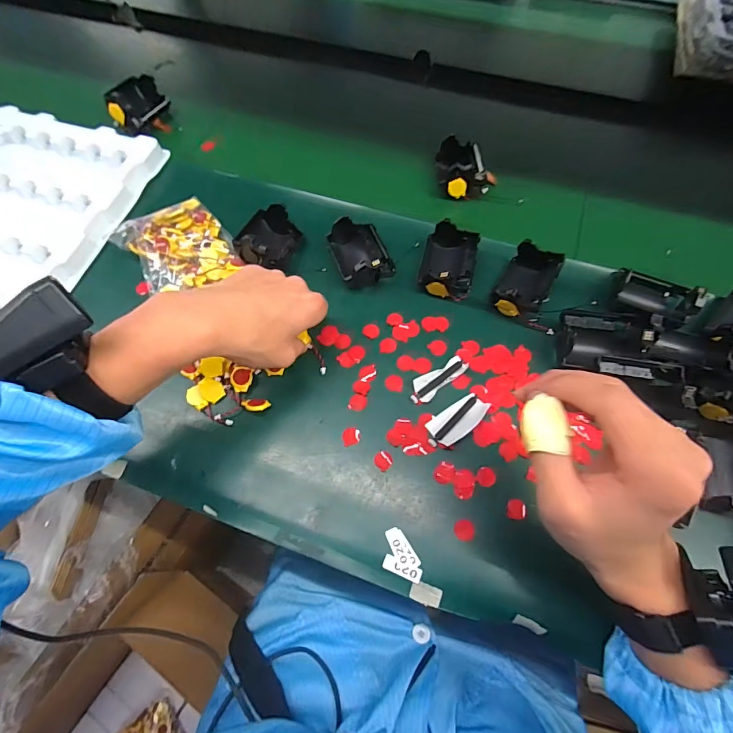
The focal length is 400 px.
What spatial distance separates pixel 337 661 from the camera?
0.425 m

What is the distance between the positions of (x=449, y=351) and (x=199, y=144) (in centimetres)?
44.1

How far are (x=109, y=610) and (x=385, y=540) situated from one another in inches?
23.35

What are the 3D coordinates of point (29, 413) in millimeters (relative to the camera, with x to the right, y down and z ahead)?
(-181, 25, 216)

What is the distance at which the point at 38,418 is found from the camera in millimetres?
219

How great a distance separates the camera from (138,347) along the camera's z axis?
254 millimetres

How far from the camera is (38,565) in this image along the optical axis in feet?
2.218

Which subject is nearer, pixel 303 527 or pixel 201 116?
pixel 303 527

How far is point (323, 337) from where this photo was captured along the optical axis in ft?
1.315

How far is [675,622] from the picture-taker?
21.9 centimetres

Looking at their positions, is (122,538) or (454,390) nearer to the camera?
(454,390)

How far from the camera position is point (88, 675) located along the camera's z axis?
2.146 ft

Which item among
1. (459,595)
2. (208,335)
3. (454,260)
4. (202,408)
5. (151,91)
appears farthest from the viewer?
(151,91)

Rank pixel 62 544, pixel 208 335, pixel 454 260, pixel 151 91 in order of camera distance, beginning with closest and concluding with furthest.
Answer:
pixel 208 335 → pixel 454 260 → pixel 151 91 → pixel 62 544

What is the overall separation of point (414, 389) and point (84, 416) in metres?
0.253

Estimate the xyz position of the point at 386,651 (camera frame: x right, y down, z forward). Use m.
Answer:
(0.022, 0.309, 0.437)

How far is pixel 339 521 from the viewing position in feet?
1.092

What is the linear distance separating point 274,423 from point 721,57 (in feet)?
2.439

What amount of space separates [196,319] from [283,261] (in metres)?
0.190

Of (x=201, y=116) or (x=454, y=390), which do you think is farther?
(x=201, y=116)

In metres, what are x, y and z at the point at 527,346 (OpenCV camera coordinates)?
(0.159, -0.020, 0.398)

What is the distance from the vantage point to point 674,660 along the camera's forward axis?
235 mm

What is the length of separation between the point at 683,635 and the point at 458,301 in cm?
30.2
